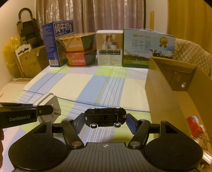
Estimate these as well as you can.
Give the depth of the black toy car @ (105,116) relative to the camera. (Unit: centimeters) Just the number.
13.6
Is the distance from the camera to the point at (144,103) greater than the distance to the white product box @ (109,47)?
No
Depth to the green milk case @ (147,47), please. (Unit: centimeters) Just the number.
42.0
